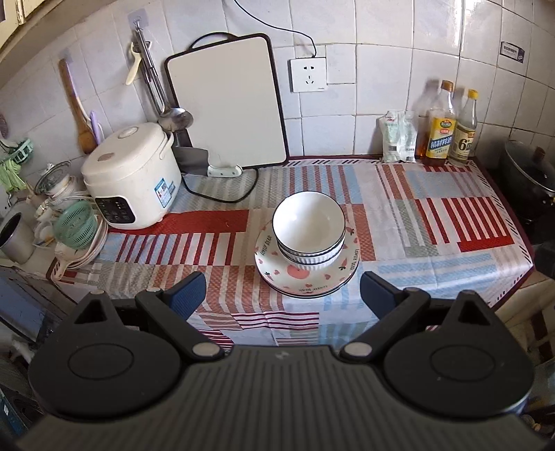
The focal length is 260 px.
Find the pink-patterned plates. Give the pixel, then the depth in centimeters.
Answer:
(307, 278), 45.2 centimeters

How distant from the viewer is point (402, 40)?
0.485 meters

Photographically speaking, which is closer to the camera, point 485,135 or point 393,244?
point 393,244

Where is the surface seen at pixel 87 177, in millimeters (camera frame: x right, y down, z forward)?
(-473, -97, 509)

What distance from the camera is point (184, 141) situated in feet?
2.331

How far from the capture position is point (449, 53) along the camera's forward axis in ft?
1.572

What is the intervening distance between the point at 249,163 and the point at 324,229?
0.402 m

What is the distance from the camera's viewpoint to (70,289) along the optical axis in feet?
1.800

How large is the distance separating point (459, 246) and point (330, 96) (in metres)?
0.488

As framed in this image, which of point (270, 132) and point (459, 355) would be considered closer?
point (459, 355)

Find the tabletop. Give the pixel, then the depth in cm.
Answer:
[434,222], 53.4 cm

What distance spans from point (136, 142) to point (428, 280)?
0.715 meters

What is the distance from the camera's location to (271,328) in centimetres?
55.0

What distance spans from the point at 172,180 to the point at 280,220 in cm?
39.0

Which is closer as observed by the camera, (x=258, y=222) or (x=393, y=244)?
(x=393, y=244)

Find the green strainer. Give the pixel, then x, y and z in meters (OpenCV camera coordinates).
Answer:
(75, 227), at (-0.569, 0.031, 0.559)

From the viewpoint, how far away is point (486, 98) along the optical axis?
541 millimetres

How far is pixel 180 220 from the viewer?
0.642 metres

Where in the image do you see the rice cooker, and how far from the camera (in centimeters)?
(132, 173), 52.4 centimeters

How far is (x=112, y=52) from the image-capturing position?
1.686ft

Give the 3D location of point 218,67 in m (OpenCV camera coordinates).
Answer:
(-0.154, -0.372, 0.561)
